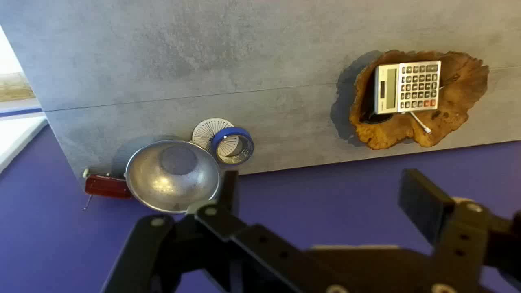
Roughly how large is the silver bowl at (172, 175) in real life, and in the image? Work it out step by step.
Actual size ≈ 18.8 cm
Opposite edges: (133, 194), (212, 156)
Size in the image = √((212 − 133)² + (194 − 156)²) = 88 px
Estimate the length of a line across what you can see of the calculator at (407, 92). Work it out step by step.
Actual size ≈ 10.1 cm
Opposite edges: (405, 63), (409, 111)
Size in the image = √((409 − 405)² + (111 − 63)²) = 48 px
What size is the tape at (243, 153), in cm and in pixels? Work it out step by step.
Actual size ≈ 9.6 cm
Opposite edges: (215, 155), (250, 136)
Size in the image = √((250 − 215)² + (155 − 136)²) = 40 px
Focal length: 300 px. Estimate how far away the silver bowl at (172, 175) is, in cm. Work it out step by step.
Distance from the camera = focal length × actual size / size in the image = 300 × 18.8 / 88 = 64.1 cm
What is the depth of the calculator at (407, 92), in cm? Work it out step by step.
Distance from the camera = focal length × actual size / size in the image = 300 × 10.1 / 48 = 63.1 cm
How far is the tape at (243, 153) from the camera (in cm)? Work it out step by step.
Distance from the camera = focal length × actual size / size in the image = 300 × 9.6 / 40 = 72.0 cm
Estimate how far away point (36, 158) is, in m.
0.843
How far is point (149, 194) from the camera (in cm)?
67.0
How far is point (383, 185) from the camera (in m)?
0.726
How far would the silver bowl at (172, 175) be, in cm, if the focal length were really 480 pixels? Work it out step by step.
Distance from the camera = focal length × actual size / size in the image = 480 × 18.8 / 88 = 102.5 cm
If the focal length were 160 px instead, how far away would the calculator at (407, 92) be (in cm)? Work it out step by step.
Distance from the camera = focal length × actual size / size in the image = 160 × 10.1 / 48 = 33.7 cm
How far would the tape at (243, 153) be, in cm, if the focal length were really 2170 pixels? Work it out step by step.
Distance from the camera = focal length × actual size / size in the image = 2170 × 9.6 / 40 = 520.8 cm
